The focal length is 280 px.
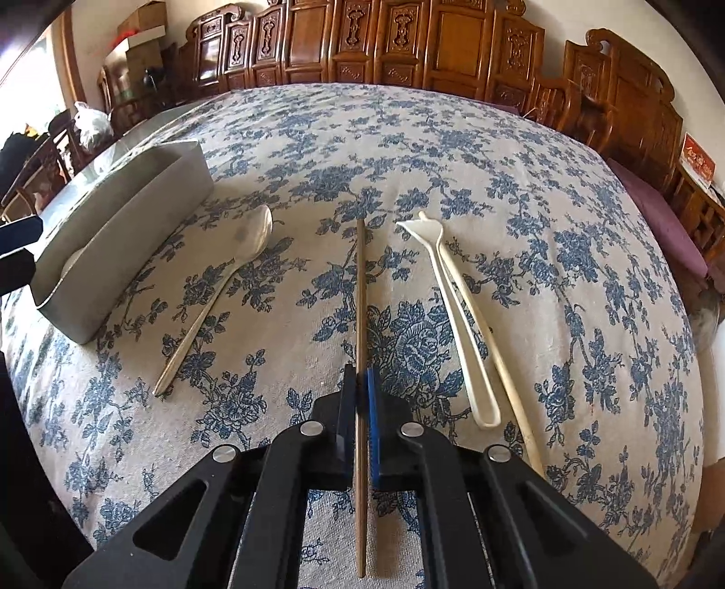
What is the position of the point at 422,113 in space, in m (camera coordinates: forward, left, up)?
(0.361, -0.098, 0.308)

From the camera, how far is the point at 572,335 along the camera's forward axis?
0.142 m

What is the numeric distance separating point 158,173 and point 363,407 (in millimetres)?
339

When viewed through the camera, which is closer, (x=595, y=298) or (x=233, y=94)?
(x=595, y=298)

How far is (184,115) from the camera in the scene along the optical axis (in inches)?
18.59

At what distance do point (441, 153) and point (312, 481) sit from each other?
314 millimetres

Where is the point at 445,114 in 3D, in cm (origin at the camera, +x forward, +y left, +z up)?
(36.2, -13.7, 31.1)

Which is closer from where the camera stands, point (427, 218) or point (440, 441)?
point (440, 441)

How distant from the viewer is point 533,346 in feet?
0.455

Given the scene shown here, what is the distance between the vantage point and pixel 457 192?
22.2 cm

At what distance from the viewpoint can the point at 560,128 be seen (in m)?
0.447

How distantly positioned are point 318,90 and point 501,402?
63.4cm

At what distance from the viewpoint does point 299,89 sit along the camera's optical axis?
0.493 m

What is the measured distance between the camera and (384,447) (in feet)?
0.245

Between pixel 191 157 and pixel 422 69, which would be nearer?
pixel 191 157

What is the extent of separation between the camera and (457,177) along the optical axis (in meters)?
0.238

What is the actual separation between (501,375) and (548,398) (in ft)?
0.111

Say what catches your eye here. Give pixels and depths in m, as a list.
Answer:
- white fork (435, 253): 0.155 m
- counter (453, 149): 0.277 m
- brown chopstick (360, 289): 0.158 m
- metal spoon (254, 237): 0.190 m
